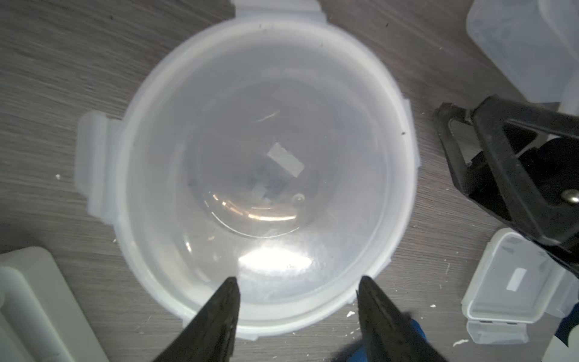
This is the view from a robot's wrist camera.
Comparing how far the point at (119, 333) and the point at (498, 299) are from the camera, the nearer is the point at (119, 333).
Comparing the point at (249, 173) and the point at (478, 325), the smaller distance from the camera belongs to the point at (249, 173).
From where the picture was taken, the point at (63, 303) is about 15.6 cm away.
The z-distance from the camera to the point at (471, 272) is 29.4 cm.
